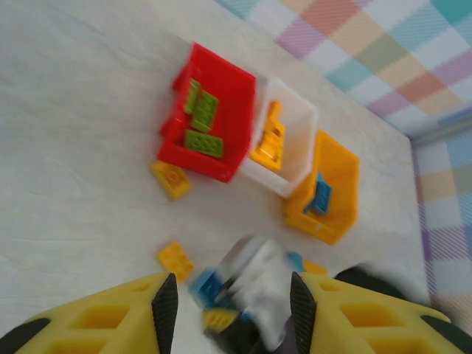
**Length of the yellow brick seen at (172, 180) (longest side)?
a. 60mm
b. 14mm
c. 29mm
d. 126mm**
a.

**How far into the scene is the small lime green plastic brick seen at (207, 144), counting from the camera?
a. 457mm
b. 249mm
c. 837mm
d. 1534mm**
a.

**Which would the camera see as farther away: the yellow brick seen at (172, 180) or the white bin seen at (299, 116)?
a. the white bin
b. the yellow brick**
a.

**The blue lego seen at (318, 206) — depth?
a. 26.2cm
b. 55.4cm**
b.

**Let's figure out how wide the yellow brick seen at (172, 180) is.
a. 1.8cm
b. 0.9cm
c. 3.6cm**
c.

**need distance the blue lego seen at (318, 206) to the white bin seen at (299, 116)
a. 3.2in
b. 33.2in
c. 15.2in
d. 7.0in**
d.

